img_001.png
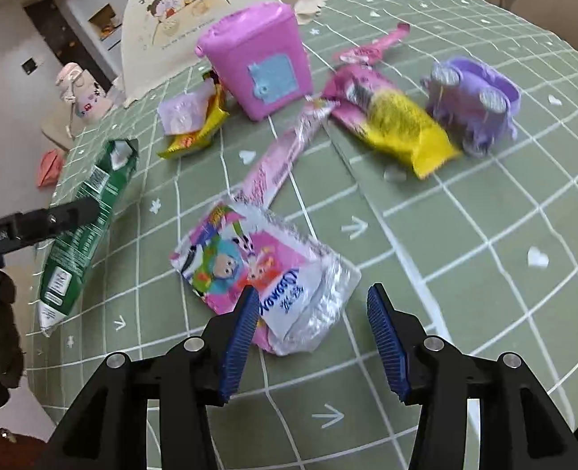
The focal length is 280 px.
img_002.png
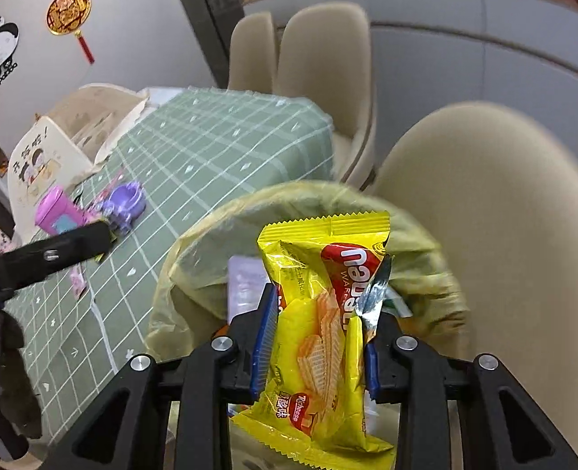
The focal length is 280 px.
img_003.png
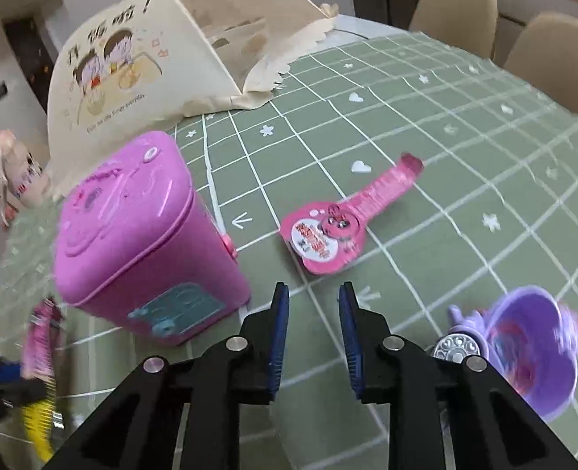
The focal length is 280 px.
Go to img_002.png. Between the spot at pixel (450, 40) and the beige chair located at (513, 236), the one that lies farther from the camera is the spot at pixel (450, 40).
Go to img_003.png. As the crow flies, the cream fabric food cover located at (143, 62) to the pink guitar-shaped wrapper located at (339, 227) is 34.3 centimeters.
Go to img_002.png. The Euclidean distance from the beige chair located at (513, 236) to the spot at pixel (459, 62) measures 86.7 centimeters.
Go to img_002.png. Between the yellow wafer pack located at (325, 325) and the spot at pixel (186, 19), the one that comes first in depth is the yellow wafer pack located at (325, 325).
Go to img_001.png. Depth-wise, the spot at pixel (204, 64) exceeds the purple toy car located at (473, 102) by 25.9 centimeters.
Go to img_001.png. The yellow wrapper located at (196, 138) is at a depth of 23.7 centimeters.
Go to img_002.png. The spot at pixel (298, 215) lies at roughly 23.6 centimeters from the camera.
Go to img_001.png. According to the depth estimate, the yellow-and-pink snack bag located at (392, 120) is 16.2 centimeters from the camera.
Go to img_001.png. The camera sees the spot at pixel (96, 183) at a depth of 16.8 centimeters.
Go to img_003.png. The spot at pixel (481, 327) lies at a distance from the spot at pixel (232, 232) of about 16.5 centimeters.
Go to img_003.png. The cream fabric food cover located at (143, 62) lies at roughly 27.9 centimeters from the camera.
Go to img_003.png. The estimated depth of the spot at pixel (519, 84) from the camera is 22.9 centimeters.
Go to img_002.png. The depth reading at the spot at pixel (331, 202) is 22.8 centimeters.
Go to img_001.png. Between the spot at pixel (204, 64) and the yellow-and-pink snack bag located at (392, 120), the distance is 37.5 centimeters.
